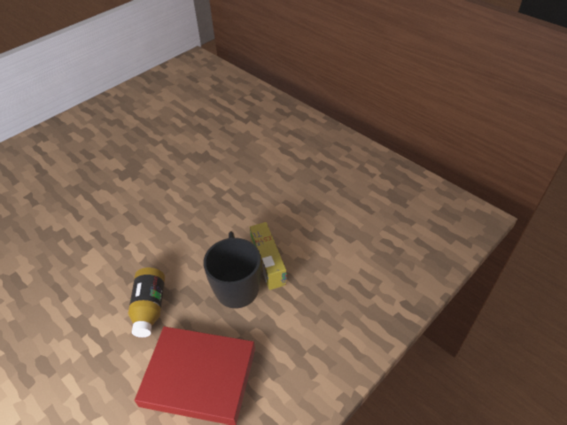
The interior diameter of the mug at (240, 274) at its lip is 89 mm.
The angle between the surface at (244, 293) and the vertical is 5°.
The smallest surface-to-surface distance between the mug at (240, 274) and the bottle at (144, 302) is 85 mm.
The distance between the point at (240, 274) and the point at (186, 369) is 206 mm.
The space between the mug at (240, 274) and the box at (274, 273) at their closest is 9 mm.
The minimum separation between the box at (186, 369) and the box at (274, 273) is 117 mm.
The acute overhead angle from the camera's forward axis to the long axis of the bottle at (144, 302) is 2°.
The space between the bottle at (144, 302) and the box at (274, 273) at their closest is 175 mm.
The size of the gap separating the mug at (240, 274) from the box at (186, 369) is 64 mm.
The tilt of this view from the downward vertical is 42°.
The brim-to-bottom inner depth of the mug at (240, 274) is 84 mm.
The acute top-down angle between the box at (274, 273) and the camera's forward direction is 17°.
